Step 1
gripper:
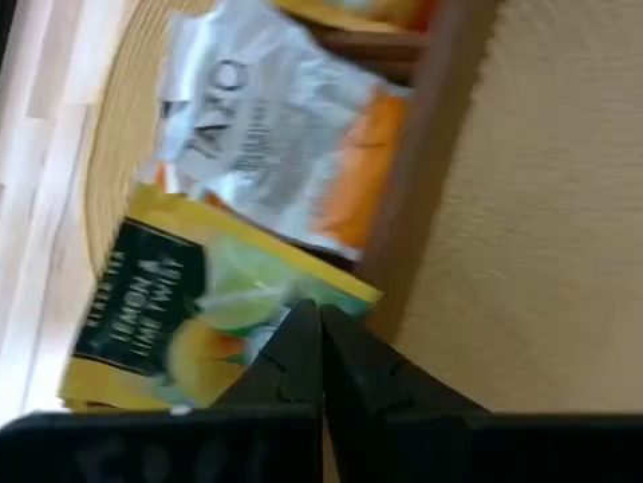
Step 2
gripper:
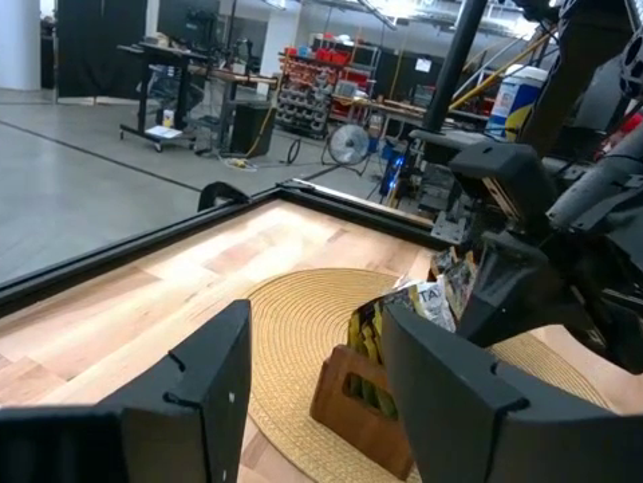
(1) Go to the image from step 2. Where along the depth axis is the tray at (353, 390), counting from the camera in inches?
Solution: Roughly 11.0in from the viewpoint.
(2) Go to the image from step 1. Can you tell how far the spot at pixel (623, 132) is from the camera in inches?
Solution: The spot at pixel (623, 132) sits about 6.5in away.
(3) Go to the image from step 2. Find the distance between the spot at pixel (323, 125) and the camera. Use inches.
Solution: Depth: 154.9in.
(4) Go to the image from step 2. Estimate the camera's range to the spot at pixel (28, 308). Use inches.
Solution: It's roughly 12.8in from the lens.
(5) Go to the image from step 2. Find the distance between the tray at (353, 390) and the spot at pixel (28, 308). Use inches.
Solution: Close to 10.3in.
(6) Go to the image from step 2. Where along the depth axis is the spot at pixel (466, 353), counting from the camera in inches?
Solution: It's 3.1in away.
